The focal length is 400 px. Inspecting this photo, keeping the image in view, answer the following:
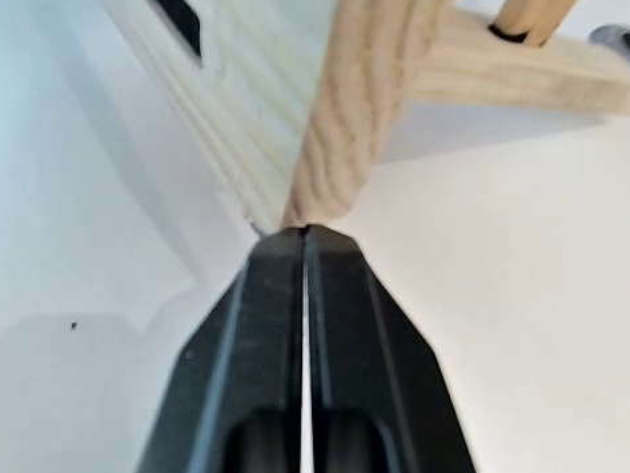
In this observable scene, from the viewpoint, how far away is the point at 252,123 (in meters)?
0.088

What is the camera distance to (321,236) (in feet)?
0.274

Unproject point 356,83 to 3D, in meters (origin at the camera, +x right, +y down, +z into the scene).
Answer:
(0.008, -0.029, 0.076)

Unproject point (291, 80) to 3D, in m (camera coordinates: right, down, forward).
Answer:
(-0.005, -0.029, 0.074)

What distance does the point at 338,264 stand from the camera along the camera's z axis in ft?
0.245

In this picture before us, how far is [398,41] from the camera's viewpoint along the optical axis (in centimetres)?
7.5

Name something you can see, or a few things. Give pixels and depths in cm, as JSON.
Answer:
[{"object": "crossbar", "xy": [525, 72], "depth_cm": 19.0}]

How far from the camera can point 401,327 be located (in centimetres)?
6.6

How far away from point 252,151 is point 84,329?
10.4cm

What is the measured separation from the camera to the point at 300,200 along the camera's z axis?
0.092 m

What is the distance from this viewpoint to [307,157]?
83 millimetres

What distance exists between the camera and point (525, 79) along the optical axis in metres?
0.194
